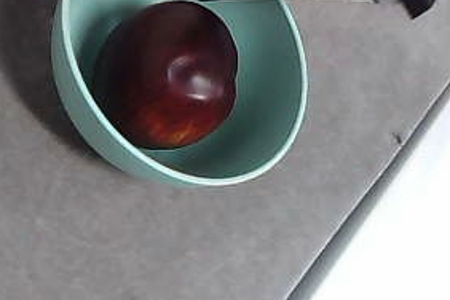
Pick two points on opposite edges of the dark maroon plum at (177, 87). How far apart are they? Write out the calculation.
Real size ≈ 5.8 cm
Endpoints: (130, 17), (207, 133)
Apparent size = √((207 − 130)² + (133 − 17)²) = 139 px
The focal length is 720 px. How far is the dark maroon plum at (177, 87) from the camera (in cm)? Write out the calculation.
Distance = focal length × real size / apparent size = 720 × 5.8 / 139 = 30.0 cm
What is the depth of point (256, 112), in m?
0.347
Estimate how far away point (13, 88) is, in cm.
32.0
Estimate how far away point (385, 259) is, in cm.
41.1
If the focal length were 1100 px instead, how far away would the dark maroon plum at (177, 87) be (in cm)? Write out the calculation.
Distance = focal length × real size / apparent size = 1100 × 5.8 / 139 = 45.9 cm
